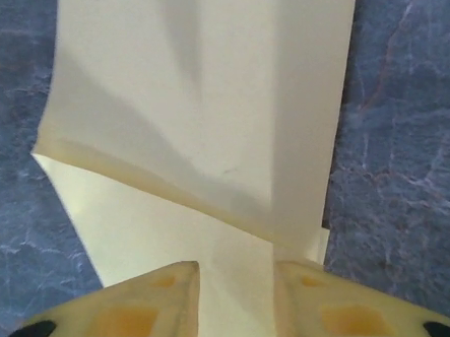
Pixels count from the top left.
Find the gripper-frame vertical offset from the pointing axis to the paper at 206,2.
2.2in up
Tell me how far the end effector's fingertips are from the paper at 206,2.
2.9in
